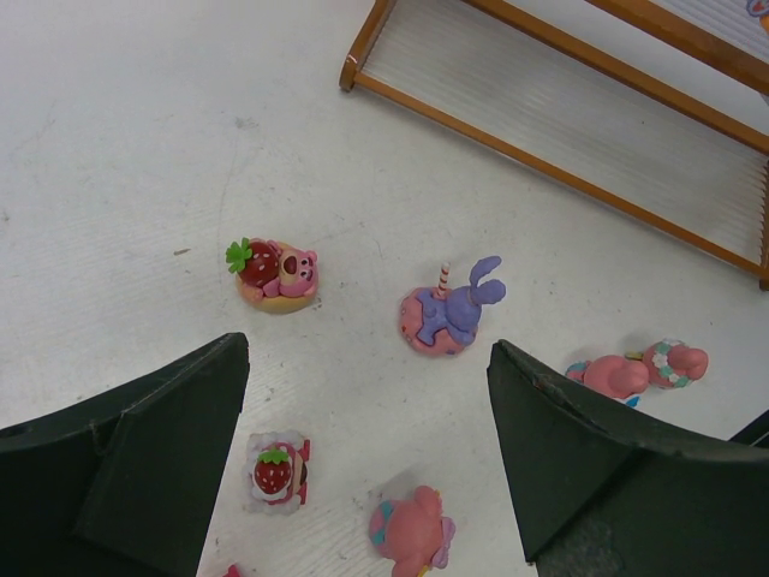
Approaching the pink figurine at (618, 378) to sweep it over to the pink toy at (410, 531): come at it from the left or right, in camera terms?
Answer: right
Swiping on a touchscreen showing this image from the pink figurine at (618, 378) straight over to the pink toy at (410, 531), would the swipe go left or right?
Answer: left
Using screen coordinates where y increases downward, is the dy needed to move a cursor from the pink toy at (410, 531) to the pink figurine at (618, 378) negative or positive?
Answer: negative
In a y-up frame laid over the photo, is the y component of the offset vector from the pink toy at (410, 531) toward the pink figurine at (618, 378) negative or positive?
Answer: positive
